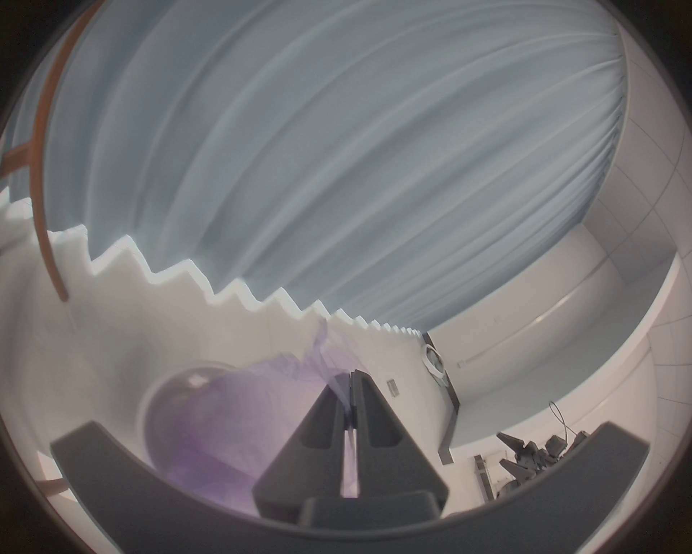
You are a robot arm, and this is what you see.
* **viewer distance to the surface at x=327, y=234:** 51cm
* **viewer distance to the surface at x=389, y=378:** 110cm
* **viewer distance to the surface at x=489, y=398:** 147cm
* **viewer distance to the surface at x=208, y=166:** 27cm
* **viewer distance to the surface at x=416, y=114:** 35cm
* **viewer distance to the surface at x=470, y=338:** 191cm
